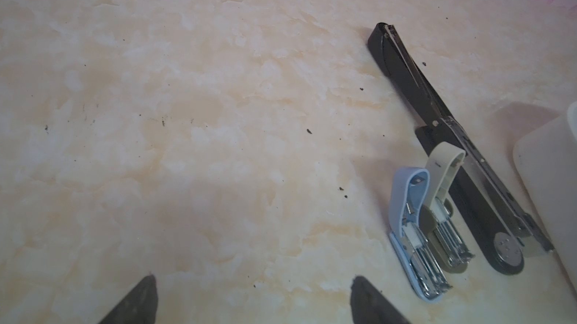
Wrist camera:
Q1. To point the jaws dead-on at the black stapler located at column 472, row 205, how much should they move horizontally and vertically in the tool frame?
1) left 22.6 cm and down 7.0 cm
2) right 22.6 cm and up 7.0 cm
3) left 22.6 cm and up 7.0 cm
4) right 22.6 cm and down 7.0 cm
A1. 4) right 22.6 cm and down 7.0 cm

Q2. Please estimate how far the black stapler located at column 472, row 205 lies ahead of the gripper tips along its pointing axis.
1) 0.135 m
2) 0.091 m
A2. 1) 0.135 m

